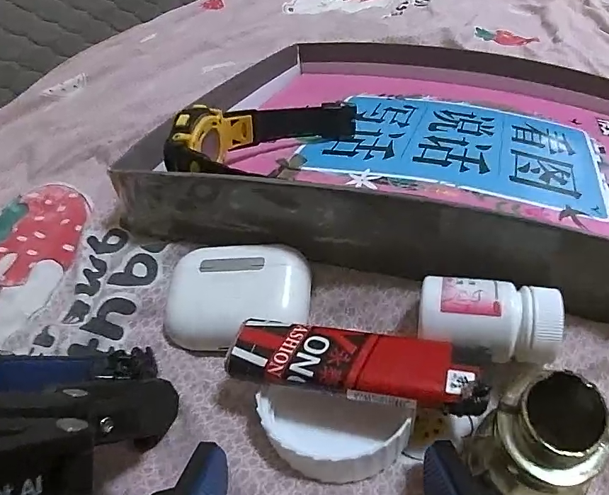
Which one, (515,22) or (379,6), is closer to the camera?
(515,22)

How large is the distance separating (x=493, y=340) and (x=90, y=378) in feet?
0.448

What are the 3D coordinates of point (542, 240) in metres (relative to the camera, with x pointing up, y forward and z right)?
(0.005, 0.127, 0.077)

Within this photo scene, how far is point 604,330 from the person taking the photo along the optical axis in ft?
0.427

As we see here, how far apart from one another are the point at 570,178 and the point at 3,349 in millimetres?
296

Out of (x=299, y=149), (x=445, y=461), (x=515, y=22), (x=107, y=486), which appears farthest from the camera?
(x=515, y=22)

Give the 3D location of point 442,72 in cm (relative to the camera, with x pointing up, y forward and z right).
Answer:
(14.4, 31.5, 10.6)

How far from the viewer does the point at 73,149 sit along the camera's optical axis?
0.318 meters

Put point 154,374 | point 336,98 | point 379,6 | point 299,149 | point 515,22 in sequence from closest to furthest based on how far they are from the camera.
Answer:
point 154,374
point 299,149
point 336,98
point 515,22
point 379,6

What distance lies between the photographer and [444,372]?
0.372ft

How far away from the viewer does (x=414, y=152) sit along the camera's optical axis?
0.226m

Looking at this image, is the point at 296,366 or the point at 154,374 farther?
the point at 154,374

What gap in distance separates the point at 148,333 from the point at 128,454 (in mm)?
54

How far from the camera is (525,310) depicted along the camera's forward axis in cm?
12.0

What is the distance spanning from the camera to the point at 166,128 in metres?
0.239

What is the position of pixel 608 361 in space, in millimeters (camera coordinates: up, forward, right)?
(-35, 122, 107)

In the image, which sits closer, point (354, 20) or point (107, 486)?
point (107, 486)

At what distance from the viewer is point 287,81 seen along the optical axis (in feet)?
1.127

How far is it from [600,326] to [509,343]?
0.050m

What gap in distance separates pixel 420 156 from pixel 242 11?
497mm

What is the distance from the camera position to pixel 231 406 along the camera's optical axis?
141 mm

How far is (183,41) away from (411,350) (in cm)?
52.0

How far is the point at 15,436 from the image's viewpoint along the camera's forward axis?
59 millimetres
